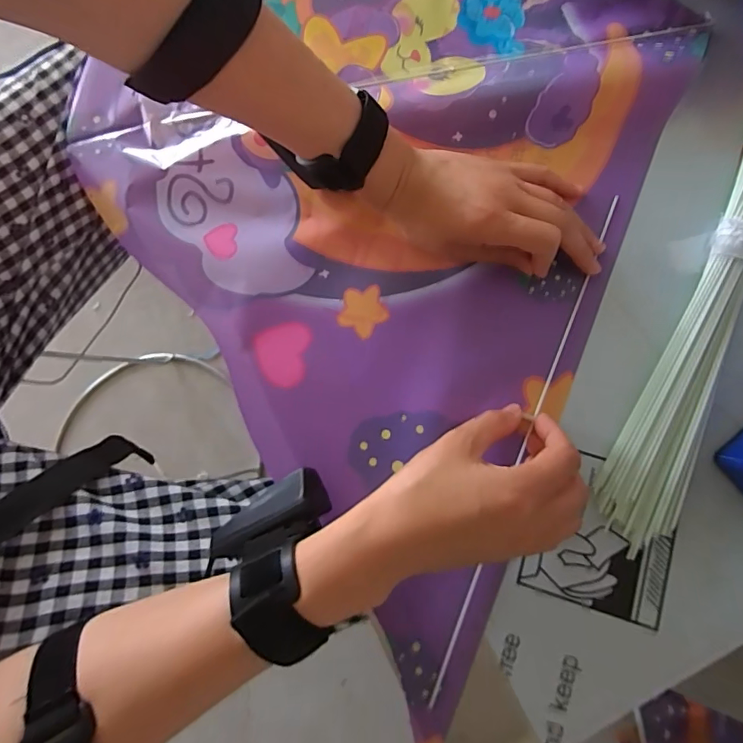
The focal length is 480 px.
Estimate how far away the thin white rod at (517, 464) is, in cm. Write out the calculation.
Edges: (615, 197), (429, 710)
Real span ≈ 37.7 cm
Span in pixels = sqrt((615 - 429)^2 + (710 - 197)^2) = 546 px
Depth = focal length * real span / span in pixels = 480 * 37.7 / 546 = 33.1 cm
